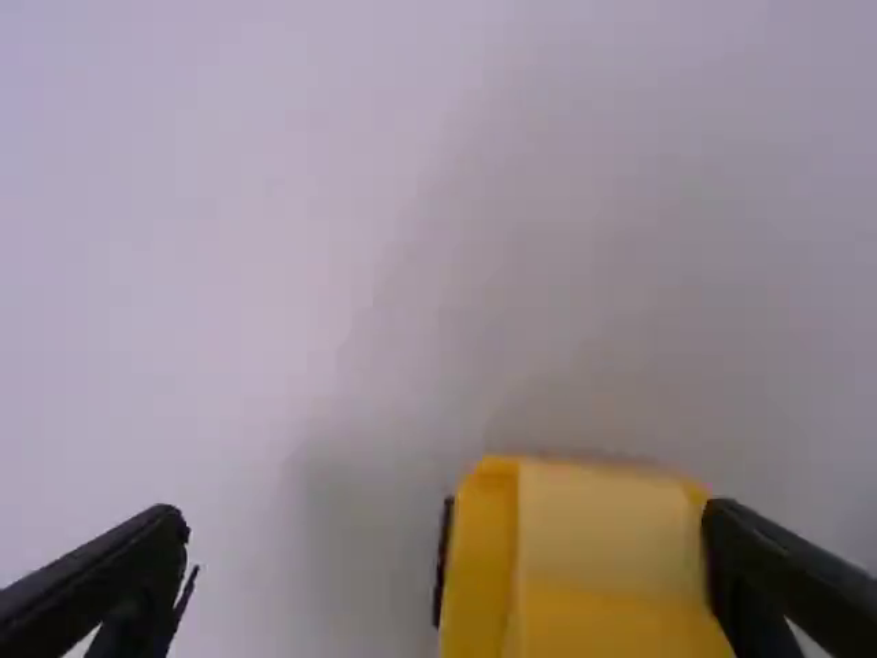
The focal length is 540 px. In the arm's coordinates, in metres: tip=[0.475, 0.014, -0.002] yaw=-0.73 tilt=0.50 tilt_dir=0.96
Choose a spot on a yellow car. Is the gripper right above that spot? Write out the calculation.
Yellow car: pixel (567, 561)
Going straight down, the gripper lands at: (454, 486)
Offset right in the picture ≈ 0.020 m
Offset up in the picture ≈ -0.002 m
Picture right, in the arm's axes = (cos(yaw), sin(yaw)) = (cos(-0.73), sin(-0.73)) = (0.745, -0.667)
Picture up, in the arm's axes = (-sin(yaw), cos(yaw)) = (0.667, 0.745)
Move = offset right · picture right + offset up · picture up = 0.020 · (0.745, -0.667) + (-0.002) · (0.667, 0.745) = (0.014, -0.015) m
Target = tip + move = (0.475, 0.014) + (0.014, -0.015) = (0.489, -0.001) m
Length of the move = √(0.014² + (-0.015)²) = 0.021 m
Lined up (within 0.02 m)? 0.021 ≥ 0.02, so no
